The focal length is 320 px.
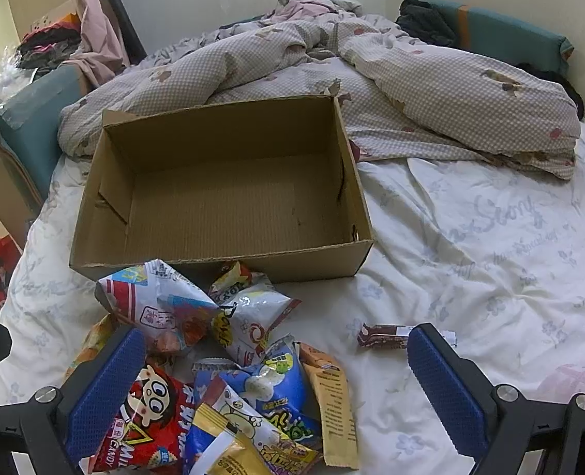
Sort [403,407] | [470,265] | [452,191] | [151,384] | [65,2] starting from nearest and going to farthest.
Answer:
[151,384] → [403,407] → [470,265] → [452,191] → [65,2]

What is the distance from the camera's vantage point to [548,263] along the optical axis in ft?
0.937

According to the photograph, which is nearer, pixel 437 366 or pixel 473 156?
pixel 437 366

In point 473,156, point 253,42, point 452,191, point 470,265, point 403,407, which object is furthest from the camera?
point 253,42

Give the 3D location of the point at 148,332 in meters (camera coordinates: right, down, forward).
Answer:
(-0.108, 0.072, 0.215)

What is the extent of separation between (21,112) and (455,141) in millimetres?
845

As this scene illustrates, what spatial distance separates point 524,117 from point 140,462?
1.972 feet

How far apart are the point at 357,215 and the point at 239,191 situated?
16.9cm

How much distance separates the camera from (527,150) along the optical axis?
391mm

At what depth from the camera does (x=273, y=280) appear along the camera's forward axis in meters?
0.314

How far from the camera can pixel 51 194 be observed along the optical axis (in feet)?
1.756

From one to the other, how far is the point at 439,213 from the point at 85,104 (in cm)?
71.8

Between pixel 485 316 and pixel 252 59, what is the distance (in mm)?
595

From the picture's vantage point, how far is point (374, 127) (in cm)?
53.1

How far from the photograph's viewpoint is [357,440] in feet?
0.690

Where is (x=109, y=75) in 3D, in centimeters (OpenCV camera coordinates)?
(-64.6, -58.3, 89.5)

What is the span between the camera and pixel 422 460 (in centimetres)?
18.7

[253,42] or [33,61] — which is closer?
[253,42]

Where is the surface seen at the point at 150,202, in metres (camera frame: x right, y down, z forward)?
(-0.188, -0.047, 0.392)

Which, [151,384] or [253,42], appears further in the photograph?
[253,42]

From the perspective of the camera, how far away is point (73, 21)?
0.808 metres

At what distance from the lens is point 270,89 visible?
23.08 inches

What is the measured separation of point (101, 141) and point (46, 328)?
0.793 ft
